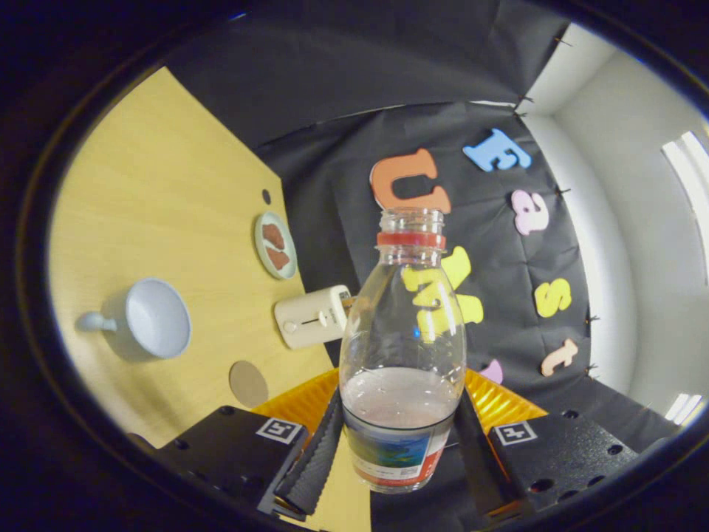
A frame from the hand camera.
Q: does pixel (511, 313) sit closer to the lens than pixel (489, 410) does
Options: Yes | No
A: No
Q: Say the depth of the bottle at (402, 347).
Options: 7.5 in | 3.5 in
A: 3.5 in
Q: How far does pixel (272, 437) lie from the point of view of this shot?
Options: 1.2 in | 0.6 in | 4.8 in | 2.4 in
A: 2.4 in
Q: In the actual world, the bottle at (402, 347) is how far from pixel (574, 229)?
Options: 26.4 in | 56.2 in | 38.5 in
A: 56.2 in
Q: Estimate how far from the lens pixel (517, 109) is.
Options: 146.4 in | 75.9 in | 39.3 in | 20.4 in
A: 39.3 in
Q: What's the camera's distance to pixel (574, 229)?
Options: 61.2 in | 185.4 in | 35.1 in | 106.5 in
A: 35.1 in
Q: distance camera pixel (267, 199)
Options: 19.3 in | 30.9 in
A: 30.9 in
